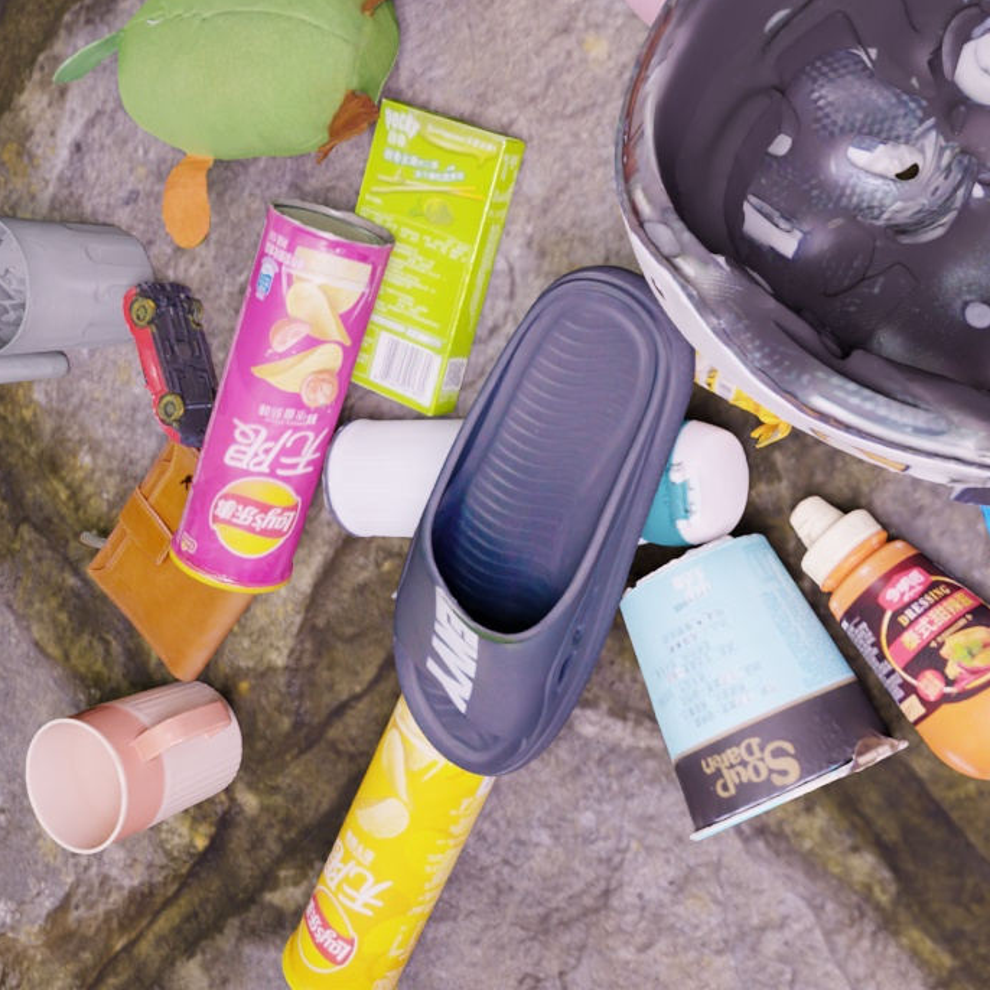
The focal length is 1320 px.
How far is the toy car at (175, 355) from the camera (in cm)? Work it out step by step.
Opposite edges: (144, 282), (197, 450)
True size parallel to the image plane ≈ 10.8 cm
Size in the image = √((197 − 144)² + (450 − 282)²) = 176 px
Depth = focal length × true size ÷ size in the image = 1320 × 10.8 ÷ 176 = 81.0 cm
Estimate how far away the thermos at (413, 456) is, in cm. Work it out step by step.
Opposite edges: (323, 480), (749, 483)
True size parallel to the image plane ≈ 22.2 cm
Size in the image = √((749 − 323)² + (483 − 480)²) = 426 px
Depth = focal length × true size ÷ size in the image = 1320 × 22.2 ÷ 426 = 68.8 cm
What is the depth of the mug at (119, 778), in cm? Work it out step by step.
Opposite edges: (31, 807), (232, 710)
True size parallel to the image plane ≈ 13.9 cm
Size in the image = √((232 − 31)² + (807 − 710)²) = 223 px
Depth = focal length × true size ÷ size in the image = 1320 × 13.9 ÷ 223 = 82.3 cm
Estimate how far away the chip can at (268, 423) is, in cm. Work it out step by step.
Opposite edges: (335, 209), (223, 590)
True size parallel to the image plane ≈ 21.9 cm
Size in the image = √((335 − 223)² + (590 − 209)²) = 397 px
Depth = focal length × true size ÷ size in the image = 1320 × 21.9 ÷ 397 = 72.8 cm
